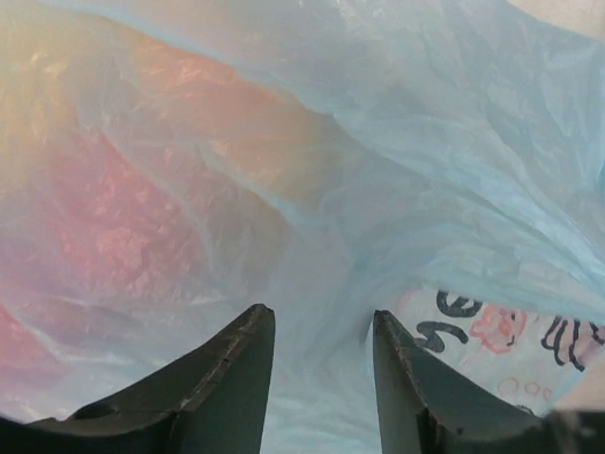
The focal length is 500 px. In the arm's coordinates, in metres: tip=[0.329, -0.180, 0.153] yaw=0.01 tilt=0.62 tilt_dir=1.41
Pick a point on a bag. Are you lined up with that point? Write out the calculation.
Bag: at (311, 146)
Where the gripper would land if it went straight down: (306, 248)
Gap right in the picture ~ 0.002 m
Gap up in the picture ~ 0.045 m
Picture right, in the arm's axes = (cos(yaw), sin(yaw)) = (cos(0.01), sin(0.01)) = (1.000, 0.010)
Picture up, in the arm's axes = (-sin(yaw), cos(yaw)) = (-0.010, 1.000)
Move = gap right * picture right + gap up * picture up = 0.002 * (1.000, 0.010) + 0.045 * (-0.010, 1.000) = (0.002, 0.045) m
New position = tip + move = (0.329, -0.180) + (0.002, 0.045) = (0.331, -0.135) m
Distance to move = sqrt(0.002**2 + 0.045**2) = 0.045 m
Lined up (within 0.02 m)? 0.045 >= 0.02, so no
